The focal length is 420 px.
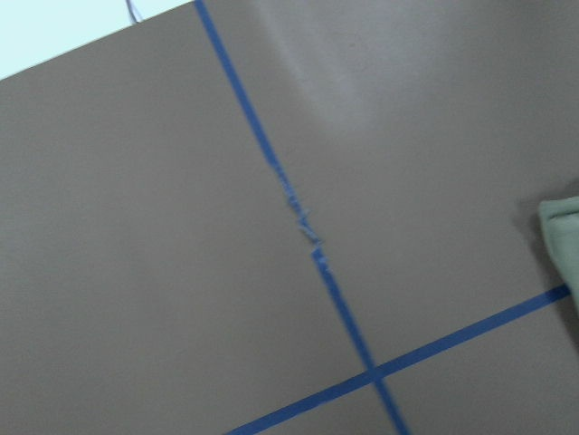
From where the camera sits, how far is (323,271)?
0.367 m

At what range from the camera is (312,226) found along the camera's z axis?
0.377 metres

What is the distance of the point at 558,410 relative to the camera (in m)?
0.331

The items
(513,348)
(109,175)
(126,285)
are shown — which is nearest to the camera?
(513,348)

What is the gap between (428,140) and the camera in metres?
0.387

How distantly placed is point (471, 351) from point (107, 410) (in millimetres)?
308

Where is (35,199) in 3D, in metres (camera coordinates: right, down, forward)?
(-0.241, -0.019, 0.398)

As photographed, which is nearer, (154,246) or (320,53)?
(154,246)

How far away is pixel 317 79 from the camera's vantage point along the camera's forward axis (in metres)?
0.409

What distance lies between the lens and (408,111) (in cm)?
39.5

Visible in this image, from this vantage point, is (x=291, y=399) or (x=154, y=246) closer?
(x=291, y=399)

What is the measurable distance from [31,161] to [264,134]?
0.228 m

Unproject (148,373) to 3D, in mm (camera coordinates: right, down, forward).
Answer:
(-120, 131, 358)

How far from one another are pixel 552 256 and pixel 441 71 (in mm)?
195

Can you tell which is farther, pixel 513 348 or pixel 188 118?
pixel 188 118

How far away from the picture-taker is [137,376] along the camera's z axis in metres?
0.358

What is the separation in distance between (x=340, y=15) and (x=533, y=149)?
0.734 ft

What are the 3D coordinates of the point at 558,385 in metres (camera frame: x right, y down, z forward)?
(0.215, 0.132, 0.335)

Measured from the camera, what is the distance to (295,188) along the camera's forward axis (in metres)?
0.386

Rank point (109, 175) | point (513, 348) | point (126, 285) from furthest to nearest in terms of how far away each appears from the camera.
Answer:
point (109, 175), point (126, 285), point (513, 348)

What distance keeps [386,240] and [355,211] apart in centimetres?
3.8

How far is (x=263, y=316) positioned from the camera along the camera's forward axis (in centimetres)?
36.2

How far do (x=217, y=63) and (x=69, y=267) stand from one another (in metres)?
0.240
